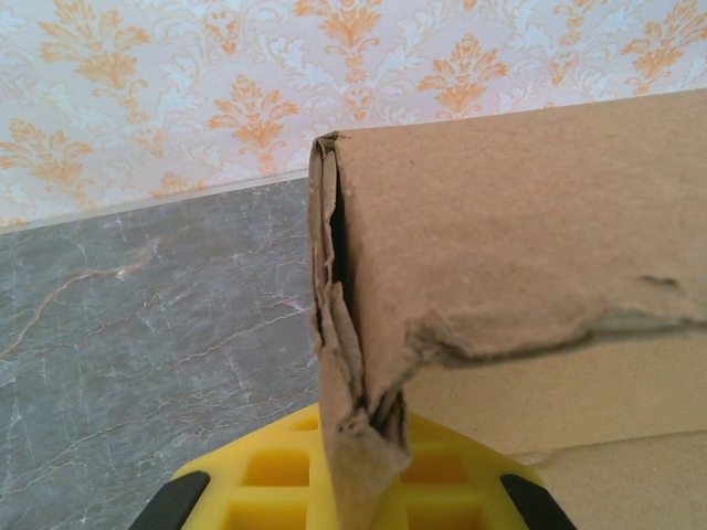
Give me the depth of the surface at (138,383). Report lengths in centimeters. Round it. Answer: 23
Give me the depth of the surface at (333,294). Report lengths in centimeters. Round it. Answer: 8
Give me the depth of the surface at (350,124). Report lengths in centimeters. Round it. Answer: 31
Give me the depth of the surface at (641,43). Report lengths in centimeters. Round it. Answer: 29
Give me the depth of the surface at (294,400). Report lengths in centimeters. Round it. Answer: 21
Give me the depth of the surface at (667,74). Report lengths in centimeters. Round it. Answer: 32
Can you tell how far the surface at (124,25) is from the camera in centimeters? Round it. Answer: 23
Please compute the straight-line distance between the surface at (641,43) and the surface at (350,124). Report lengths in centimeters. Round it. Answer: 20
